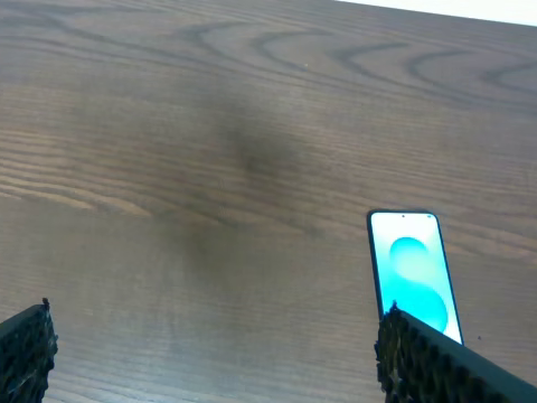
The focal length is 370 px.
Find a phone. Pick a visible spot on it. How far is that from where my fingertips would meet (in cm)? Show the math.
Where the fingertips would meet: pixel (217, 330), depth ≈ 9.5 cm
Phone: pixel (411, 270), depth ≈ 36.5 cm
Ahead = object depth - fingertip depth = 36.5 - 9.5 = 27.0 cm
Right of the fingertips ≈ 19.3 cm
Down from the fingertips ≈ 3.5 cm
Straight-line distance = √(ahead² + right² + down²) = √(27.0² + 19.3² + 3.5²) = 33.4 cm
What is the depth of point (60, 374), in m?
0.322
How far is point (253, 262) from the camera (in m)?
0.369
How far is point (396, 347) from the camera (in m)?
0.096
